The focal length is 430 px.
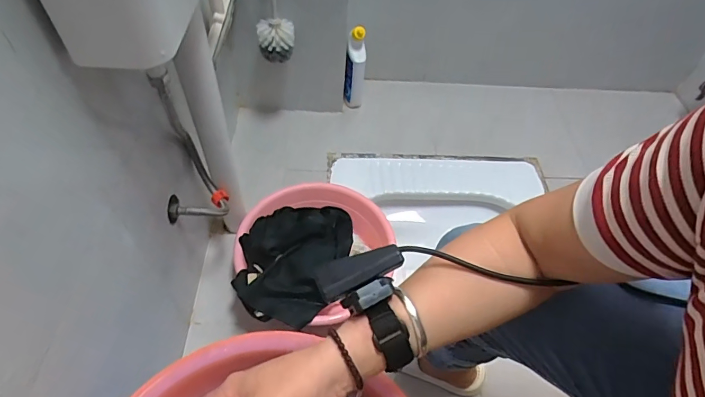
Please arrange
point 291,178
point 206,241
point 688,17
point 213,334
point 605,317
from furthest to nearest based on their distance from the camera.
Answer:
point 688,17 > point 291,178 > point 206,241 > point 213,334 > point 605,317

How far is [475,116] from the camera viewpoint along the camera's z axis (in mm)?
1313

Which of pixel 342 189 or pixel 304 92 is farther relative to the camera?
pixel 304 92

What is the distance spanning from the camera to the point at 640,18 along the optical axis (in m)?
1.11

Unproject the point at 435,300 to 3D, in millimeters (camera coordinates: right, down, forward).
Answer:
(66, 82, 341)

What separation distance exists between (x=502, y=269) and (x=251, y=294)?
476mm

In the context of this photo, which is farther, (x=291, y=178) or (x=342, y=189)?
(x=291, y=178)

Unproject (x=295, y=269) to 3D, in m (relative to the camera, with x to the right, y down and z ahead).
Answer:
(-0.099, 0.122, 0.733)

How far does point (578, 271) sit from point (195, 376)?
38.7cm

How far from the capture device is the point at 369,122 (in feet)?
4.05

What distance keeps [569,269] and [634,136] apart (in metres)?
1.35

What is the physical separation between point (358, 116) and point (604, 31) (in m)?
0.68

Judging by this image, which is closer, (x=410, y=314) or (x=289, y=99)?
(x=410, y=314)

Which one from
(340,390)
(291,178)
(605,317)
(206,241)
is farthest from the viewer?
(291,178)

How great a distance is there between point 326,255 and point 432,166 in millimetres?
440

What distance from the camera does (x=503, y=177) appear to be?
1051 millimetres

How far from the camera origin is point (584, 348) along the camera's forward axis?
39.9 centimetres

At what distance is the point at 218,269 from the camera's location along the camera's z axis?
84.6 centimetres

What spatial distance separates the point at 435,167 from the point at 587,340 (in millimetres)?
705

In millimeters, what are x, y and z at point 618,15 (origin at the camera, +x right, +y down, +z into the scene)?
(667, -460, 1068)

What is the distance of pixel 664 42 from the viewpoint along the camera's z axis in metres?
1.21

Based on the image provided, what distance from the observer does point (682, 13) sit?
1.15 m

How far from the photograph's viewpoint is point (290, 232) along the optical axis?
756 mm
